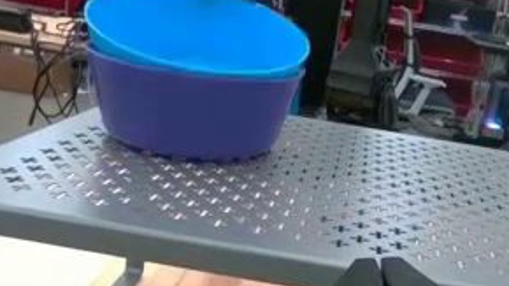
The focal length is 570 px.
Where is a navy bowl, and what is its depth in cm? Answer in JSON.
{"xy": [195, 113], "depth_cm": 26.2}
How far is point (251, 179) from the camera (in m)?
0.277
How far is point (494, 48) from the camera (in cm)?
353.9
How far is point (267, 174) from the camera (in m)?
0.288
